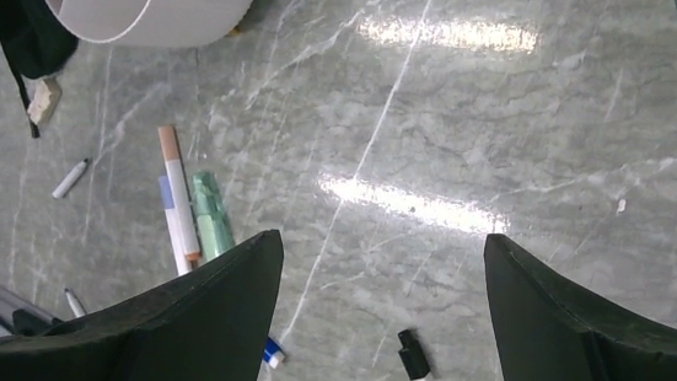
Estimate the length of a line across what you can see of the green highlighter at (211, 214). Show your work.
Actual size ≈ 2.5 cm
Edge pixels: (197, 218), (225, 212)
Apparent size = √((225 - 197)² + (218 - 212)²) = 29 px
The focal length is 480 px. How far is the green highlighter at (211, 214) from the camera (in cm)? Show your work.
Distance from the camera = focal length · actual size / apparent size = 480 · 2.5 / 29 = 41.4 cm
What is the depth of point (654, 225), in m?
0.258
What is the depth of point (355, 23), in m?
0.324
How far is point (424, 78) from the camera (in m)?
0.307
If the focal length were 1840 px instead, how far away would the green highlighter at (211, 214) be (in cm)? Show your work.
Distance from the camera = focal length · actual size / apparent size = 1840 · 2.5 / 29 = 158.6 cm
